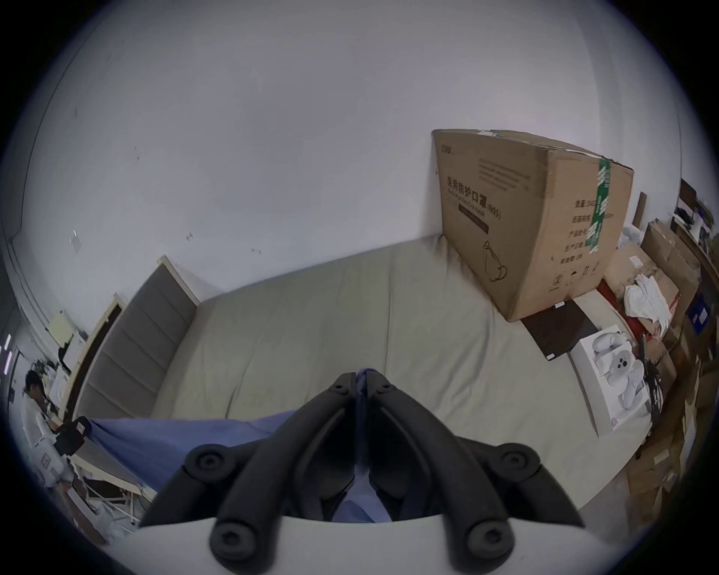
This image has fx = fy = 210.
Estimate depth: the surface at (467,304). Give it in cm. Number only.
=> 63.6
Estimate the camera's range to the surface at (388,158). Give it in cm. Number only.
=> 76.3
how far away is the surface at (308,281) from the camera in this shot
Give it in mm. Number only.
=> 949
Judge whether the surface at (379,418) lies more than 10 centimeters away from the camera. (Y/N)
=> N
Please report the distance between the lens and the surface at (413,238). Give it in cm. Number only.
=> 101.1
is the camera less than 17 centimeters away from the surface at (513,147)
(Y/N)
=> N
